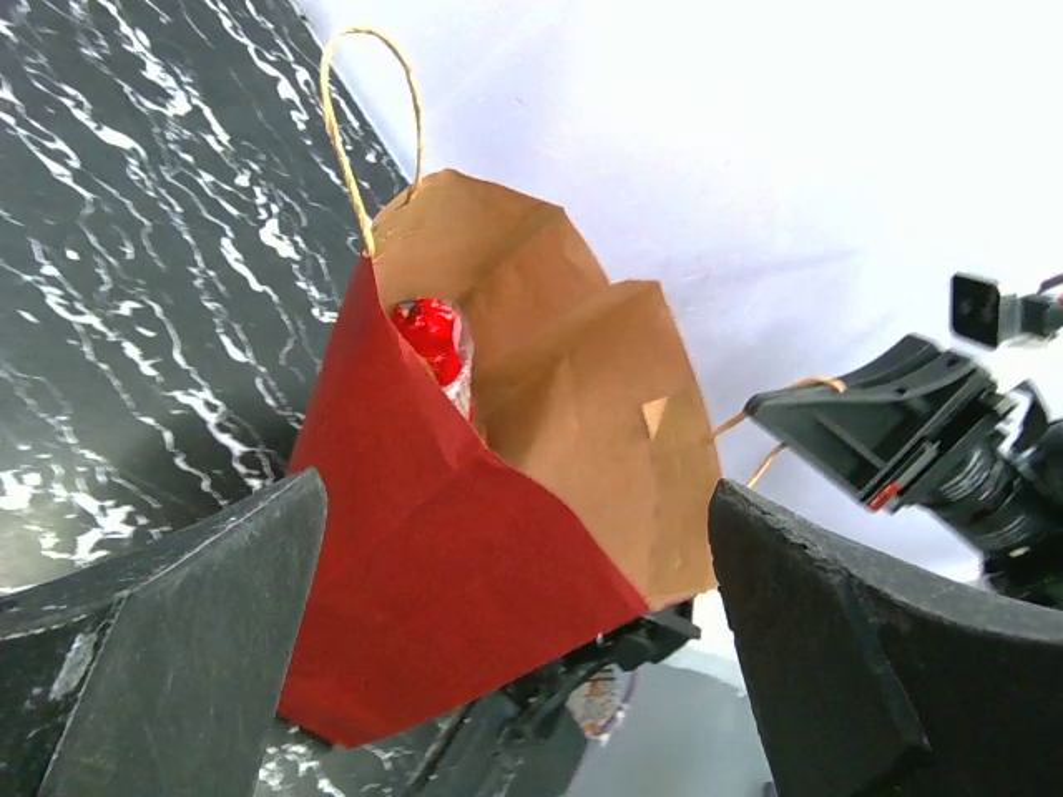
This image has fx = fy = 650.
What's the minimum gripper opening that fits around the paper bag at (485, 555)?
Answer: It's about 23.8 centimetres across.
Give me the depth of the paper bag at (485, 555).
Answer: Around 29.7 centimetres.
